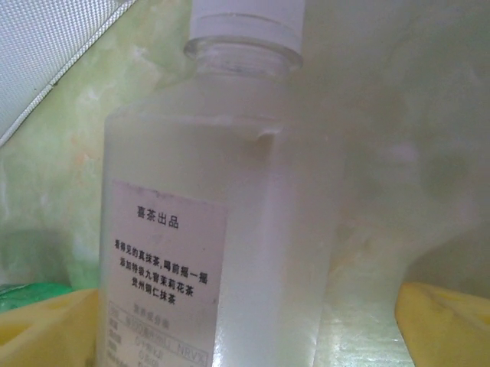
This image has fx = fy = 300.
To aim at the white cap at column 266, row 21, where should the TCP go, across and up or down in inches? Roughly is fine. Answer in a sentence.

0 in to the right and 3 in up should do it.

You're looking through the wrist camera. How would you move to aim straight at the frosted bottle at column 222, row 180 in inches? Roughly is fine. Tell me briefly.

Approximately 0 in to the left and 2 in up.

What is the distance between the camera and the white cap at column 266, row 21 in inches? Roughly is fine. Tell me briefly.

3 in or so.

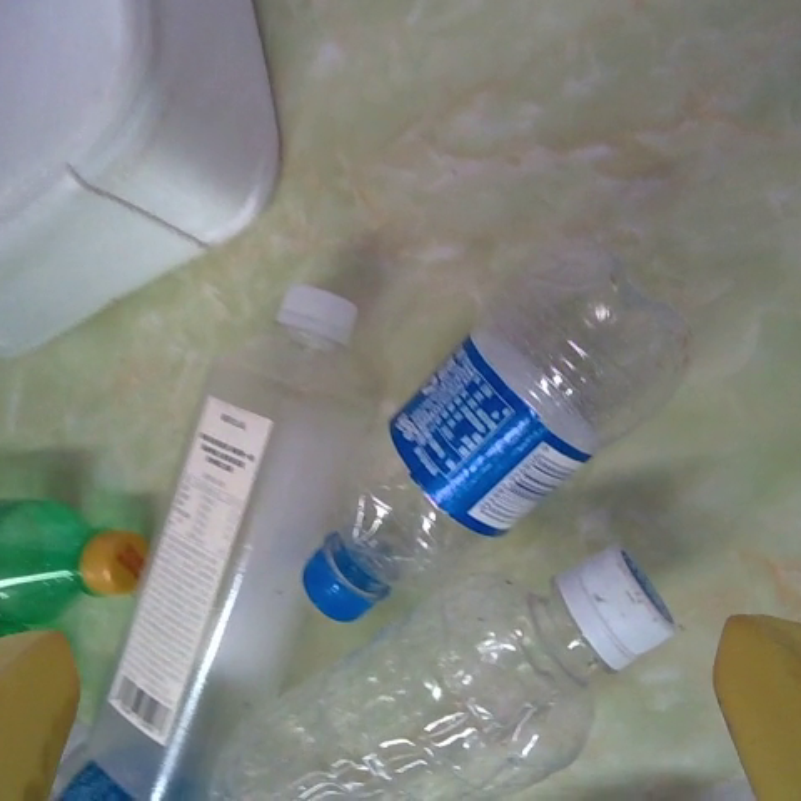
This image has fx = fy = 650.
What is the distance between the camera and the white cap at column 623, row 618 in inches? Roughly is fine. Tell me briefly.

7 in or so.

